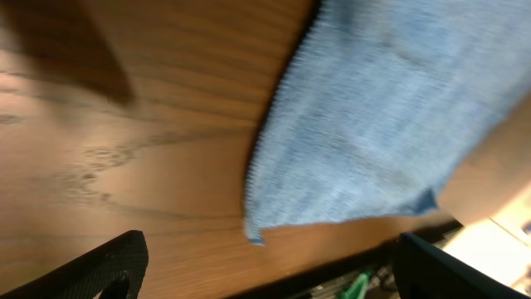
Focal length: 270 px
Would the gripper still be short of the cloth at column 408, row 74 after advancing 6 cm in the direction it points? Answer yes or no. yes
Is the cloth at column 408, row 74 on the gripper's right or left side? right
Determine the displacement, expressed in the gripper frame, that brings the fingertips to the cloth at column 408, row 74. right: 9.9 cm; up: 3.7 cm; forward: 12.0 cm
